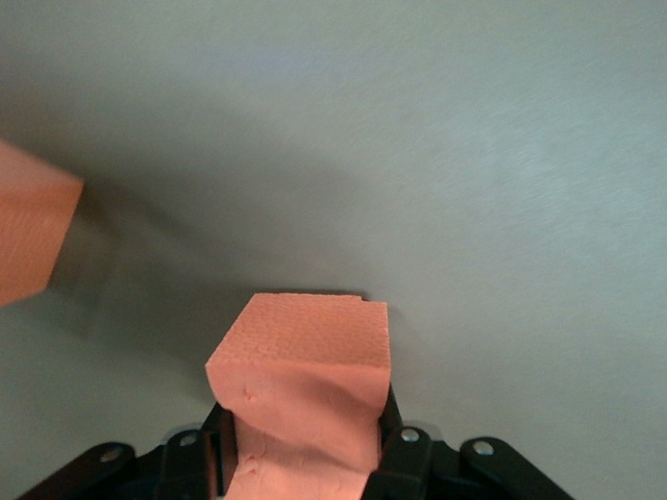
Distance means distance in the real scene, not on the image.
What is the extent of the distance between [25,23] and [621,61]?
244 millimetres

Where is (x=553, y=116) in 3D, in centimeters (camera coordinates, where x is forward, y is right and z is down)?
(16.3, 8.9, -5.5)

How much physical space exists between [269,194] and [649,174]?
15.9cm

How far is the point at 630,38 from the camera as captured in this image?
155 mm

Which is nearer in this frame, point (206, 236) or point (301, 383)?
point (301, 383)

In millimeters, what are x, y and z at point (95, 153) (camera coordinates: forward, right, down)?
(179, -108, -44)

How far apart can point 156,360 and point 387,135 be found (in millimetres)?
154

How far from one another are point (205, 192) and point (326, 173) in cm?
5.5

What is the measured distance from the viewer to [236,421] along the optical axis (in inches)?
5.32

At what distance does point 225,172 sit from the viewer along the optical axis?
17.7 cm

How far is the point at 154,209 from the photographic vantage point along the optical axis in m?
0.183

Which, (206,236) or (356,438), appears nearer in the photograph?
(356,438)

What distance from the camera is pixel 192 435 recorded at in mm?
115

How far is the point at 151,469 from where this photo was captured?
0.108m

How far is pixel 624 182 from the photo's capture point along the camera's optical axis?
166 millimetres

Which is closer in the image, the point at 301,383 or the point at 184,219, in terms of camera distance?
the point at 301,383

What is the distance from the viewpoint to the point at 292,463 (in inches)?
5.32

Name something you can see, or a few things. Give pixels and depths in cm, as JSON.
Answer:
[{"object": "orange block", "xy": [303, 400], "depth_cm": 12.7}]
